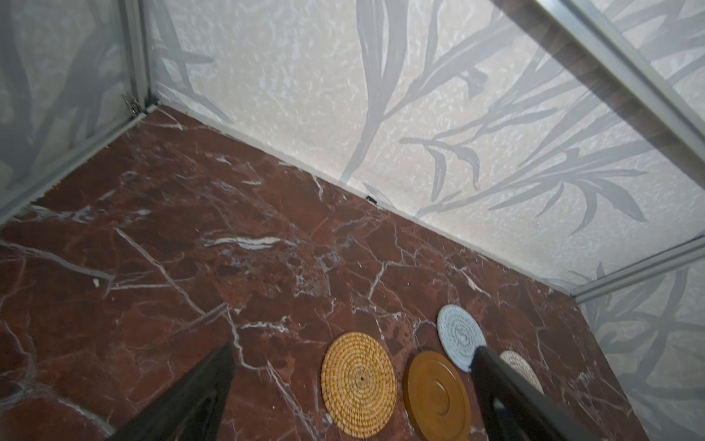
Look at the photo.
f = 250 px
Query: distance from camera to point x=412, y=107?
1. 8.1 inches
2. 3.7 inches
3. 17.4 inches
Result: 3
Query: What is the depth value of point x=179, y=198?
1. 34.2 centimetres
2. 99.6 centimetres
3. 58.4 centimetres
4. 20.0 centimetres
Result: 1
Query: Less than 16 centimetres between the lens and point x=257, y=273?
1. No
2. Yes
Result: 1
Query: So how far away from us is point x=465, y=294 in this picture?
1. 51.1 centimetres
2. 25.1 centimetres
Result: 1
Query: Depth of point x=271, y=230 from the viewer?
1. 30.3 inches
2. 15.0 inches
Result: 2
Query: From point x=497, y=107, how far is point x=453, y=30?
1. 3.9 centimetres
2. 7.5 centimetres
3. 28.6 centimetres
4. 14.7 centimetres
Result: 4
